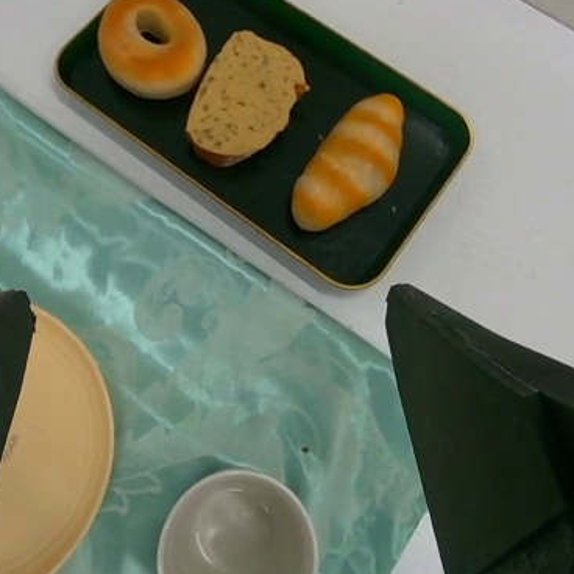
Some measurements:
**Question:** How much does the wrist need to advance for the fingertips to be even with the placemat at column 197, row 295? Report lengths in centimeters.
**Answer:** Close to 16.7 centimeters.

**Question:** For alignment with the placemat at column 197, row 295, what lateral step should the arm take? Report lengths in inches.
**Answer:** Looks like 0.7 inches to the left.

